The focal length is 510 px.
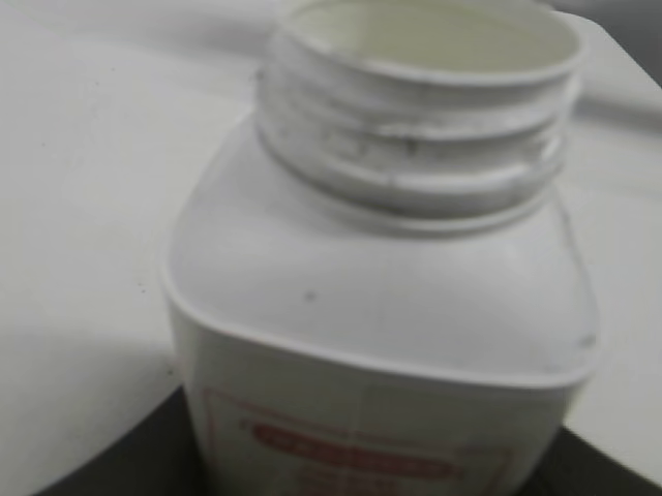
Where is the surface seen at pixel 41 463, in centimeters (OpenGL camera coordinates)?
(-7.1, -5.7, -12.6)

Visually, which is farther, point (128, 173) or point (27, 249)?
point (128, 173)

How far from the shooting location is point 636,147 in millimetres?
335

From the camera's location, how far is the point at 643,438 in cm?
16.3

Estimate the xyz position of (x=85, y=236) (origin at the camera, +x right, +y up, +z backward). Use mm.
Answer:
(-91, -2, -191)

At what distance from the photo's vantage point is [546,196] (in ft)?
0.873

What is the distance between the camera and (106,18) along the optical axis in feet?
1.126

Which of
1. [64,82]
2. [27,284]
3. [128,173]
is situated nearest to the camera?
[27,284]

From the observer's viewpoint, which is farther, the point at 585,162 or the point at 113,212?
the point at 585,162

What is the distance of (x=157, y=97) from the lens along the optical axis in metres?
0.277

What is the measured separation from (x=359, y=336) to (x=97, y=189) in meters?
0.125

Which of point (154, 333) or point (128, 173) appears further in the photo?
point (128, 173)

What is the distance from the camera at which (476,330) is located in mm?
184

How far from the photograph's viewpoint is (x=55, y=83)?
26.9cm

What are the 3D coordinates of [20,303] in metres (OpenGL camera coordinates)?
(-0.099, -0.023, -0.164)

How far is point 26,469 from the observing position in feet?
0.409

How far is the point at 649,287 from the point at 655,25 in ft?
1.792

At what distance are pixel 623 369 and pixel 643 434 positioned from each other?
0.026m

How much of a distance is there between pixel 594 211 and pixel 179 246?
208 millimetres

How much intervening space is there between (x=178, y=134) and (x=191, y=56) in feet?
0.309

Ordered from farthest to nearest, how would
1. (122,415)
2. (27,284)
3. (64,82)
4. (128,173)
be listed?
1. (64,82)
2. (128,173)
3. (27,284)
4. (122,415)

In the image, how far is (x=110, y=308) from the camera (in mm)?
168

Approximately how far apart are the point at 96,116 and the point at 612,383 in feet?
0.825
